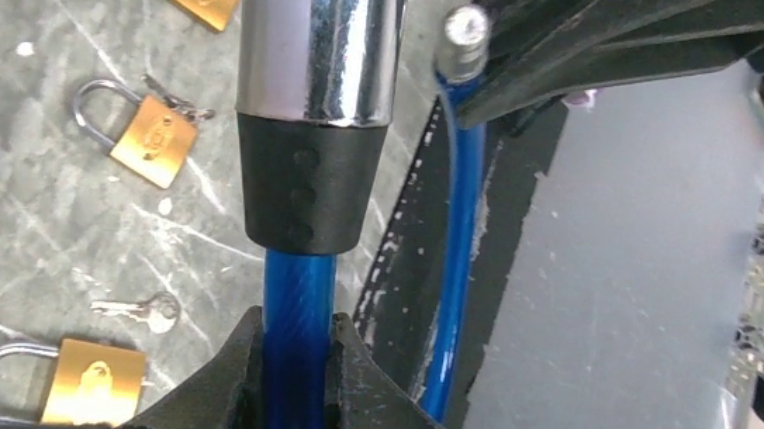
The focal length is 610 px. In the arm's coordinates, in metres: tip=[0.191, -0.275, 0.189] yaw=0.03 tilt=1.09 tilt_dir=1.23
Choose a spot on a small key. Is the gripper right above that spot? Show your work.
Small key: at (159, 310)
Going straight down, the gripper lands at: (114, 309)
Offset right in the picture ≈ 0.023 m
Offset up in the picture ≈ -0.001 m
Picture right, in the arm's axes = (cos(yaw), sin(yaw)) = (cos(0.03), sin(0.03)) = (1.000, 0.030)
Picture up, in the arm's axes = (-sin(yaw), cos(yaw)) = (-0.030, 1.000)
Move = offset right × picture right + offset up × picture up = 0.023 × (1.000, 0.030) + (-0.001) × (-0.030, 1.000) = (0.023, 0.000) m
Target = tip + move = (0.191, -0.275) + (0.023, 0.000) = (0.214, -0.275) m
Length of the move = √(0.023² + 0.000²) = 0.023 m
Lined up (within 0.02 m)? 0.023 ≥ 0.02, so no
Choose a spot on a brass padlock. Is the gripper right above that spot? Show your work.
Brass padlock: at (151, 148)
Going straight down, the gripper lands at: (114, 309)
Offset right in the picture ≈ 0.011 m
Offset up in the picture ≈ 0.078 m
Picture right, in the arm's axes = (cos(yaw), sin(yaw)) = (cos(0.03), sin(0.03)) = (1.000, 0.030)
Picture up, in the arm's axes = (-sin(yaw), cos(yaw)) = (-0.030, 1.000)
Move = offset right × picture right + offset up × picture up = 0.011 × (1.000, 0.030) + 0.078 × (-0.030, 1.000) = (0.009, 0.078) m
Target = tip + move = (0.191, -0.275) + (0.009, 0.078) = (0.200, -0.197) m
Length of the move = √(0.009² + 0.078²) = 0.079 m
Lined up (within 0.02 m)? 0.079 ≥ 0.02, so no
